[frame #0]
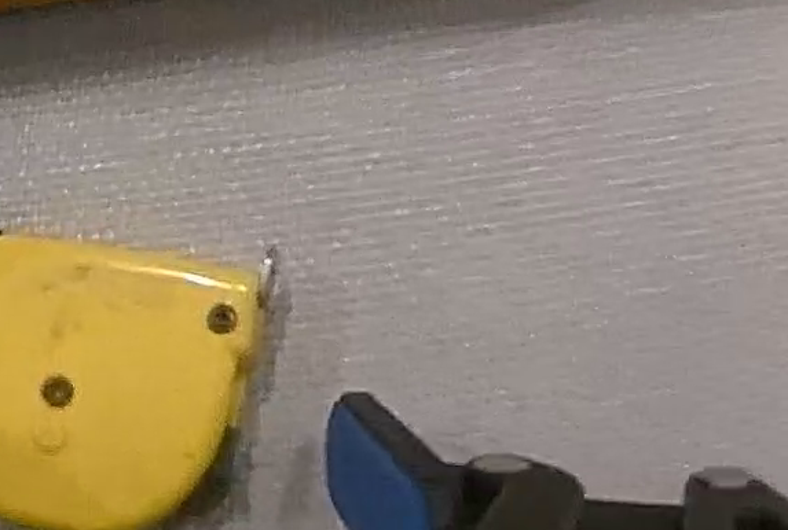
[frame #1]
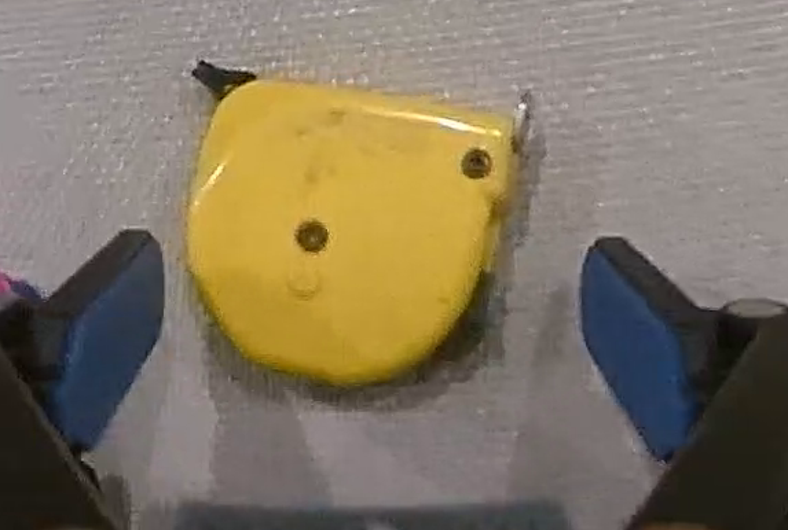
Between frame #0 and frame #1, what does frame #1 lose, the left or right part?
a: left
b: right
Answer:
b
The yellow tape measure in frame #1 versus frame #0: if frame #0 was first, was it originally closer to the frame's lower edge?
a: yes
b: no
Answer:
a
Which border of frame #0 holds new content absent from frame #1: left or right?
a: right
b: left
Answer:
a
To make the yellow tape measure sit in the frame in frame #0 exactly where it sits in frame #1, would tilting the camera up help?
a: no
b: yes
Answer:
a
